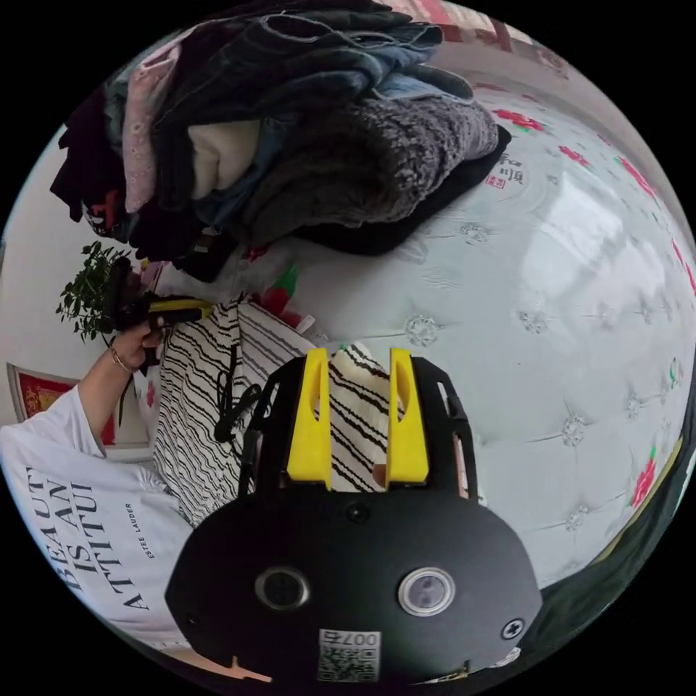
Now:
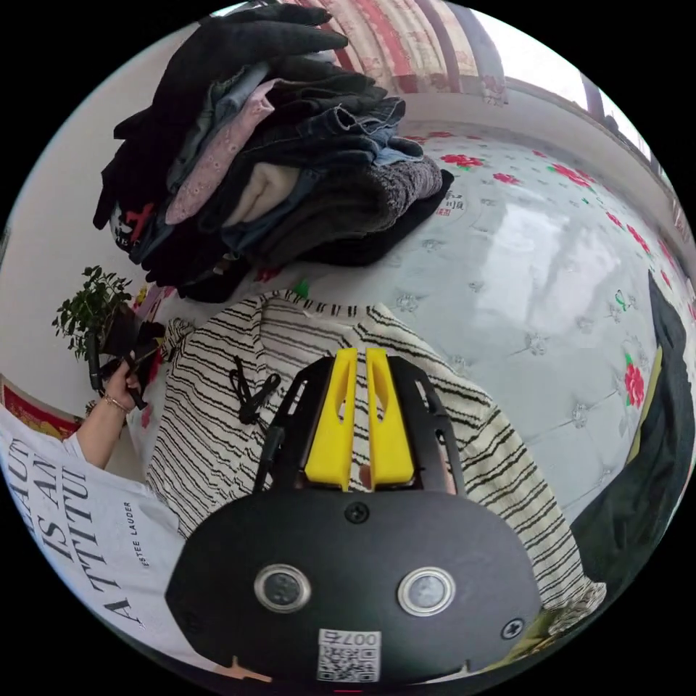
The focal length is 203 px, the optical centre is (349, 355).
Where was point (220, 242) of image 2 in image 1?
[194, 218]
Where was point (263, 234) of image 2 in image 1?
[240, 206]
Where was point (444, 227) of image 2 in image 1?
[494, 204]
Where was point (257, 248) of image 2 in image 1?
[238, 222]
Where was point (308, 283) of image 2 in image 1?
[297, 271]
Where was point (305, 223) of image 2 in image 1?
[279, 197]
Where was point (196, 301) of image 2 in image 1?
[189, 276]
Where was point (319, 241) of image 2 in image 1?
[298, 224]
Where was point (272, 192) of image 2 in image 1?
[226, 158]
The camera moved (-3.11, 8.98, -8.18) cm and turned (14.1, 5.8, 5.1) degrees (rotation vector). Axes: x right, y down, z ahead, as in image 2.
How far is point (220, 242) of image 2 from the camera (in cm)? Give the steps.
In image 1: (194, 218)
Lens distortion: too large to triangulate
Depth ≈ 33.1 cm
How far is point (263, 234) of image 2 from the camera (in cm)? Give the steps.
In image 1: (240, 206)
Lens distortion: too large to triangulate
Depth ≈ 32.2 cm
